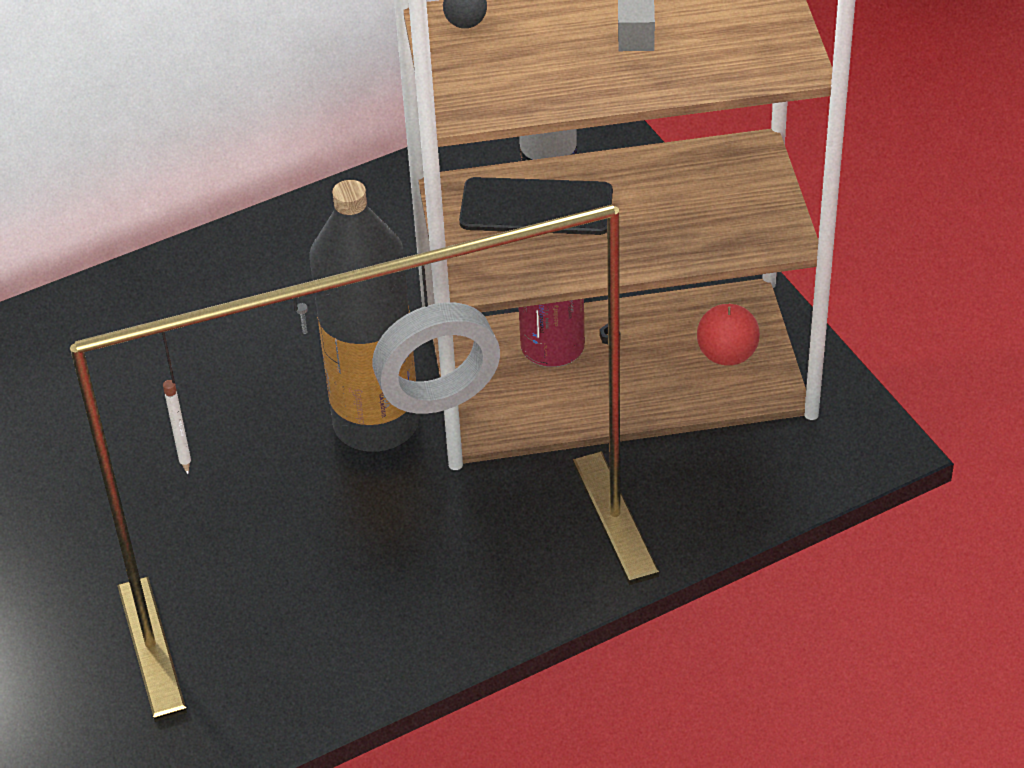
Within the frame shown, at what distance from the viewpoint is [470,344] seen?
7.942ft

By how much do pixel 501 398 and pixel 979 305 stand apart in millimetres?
1232

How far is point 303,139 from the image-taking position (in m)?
2.68

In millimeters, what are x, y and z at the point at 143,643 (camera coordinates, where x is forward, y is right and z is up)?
(2173, -341, -240)

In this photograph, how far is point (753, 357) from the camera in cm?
239.4

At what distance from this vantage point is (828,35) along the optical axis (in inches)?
150.06

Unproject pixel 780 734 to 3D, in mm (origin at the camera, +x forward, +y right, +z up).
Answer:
(2896, 331, -432)

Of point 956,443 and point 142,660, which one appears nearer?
point 142,660

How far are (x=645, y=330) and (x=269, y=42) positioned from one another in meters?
0.53

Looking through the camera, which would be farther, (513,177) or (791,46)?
(513,177)

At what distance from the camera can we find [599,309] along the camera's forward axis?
8.033ft

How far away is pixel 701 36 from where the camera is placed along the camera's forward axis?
6.862 feet

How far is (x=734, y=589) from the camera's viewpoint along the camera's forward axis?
3.05m

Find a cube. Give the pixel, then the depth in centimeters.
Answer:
(636, 25), 206.0 centimeters

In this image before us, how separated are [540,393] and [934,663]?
848 millimetres

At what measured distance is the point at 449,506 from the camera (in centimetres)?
228.7

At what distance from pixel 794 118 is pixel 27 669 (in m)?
1.88

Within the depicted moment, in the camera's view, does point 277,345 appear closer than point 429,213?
No
